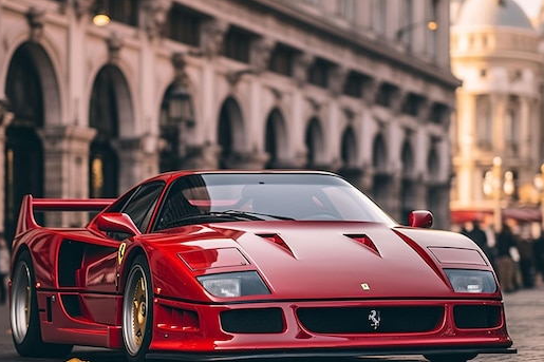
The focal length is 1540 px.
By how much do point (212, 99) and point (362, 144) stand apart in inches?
544

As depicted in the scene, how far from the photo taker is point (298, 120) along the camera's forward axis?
48.0 metres

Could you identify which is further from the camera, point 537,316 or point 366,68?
point 366,68

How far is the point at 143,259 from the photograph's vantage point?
9.04m

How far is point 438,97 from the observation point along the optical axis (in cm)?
6497

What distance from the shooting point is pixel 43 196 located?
3445 centimetres

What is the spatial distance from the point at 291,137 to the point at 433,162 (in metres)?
20.4

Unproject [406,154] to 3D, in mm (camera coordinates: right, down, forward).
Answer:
(5405, -1064, 62313)

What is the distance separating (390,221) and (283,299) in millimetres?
1769

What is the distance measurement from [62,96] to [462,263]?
25.2m

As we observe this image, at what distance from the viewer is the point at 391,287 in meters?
8.60

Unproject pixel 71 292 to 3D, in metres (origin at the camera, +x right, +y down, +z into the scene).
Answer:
(-1.33, 0.74, 10.26)

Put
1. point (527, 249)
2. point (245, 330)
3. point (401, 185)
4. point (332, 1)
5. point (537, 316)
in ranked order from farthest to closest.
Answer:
1. point (401, 185)
2. point (332, 1)
3. point (527, 249)
4. point (537, 316)
5. point (245, 330)

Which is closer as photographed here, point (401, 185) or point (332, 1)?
point (332, 1)

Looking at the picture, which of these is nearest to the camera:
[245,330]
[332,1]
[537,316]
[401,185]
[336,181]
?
[245,330]

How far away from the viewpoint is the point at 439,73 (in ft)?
211

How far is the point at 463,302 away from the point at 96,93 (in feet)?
92.7

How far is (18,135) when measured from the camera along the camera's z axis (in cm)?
3337

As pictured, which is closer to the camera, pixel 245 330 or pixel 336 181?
pixel 245 330

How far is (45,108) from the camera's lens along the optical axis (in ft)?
110

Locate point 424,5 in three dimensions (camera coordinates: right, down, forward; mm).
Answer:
(6350, -7320, 64624)

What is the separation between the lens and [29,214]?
11.4 metres

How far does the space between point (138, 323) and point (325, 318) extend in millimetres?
1260
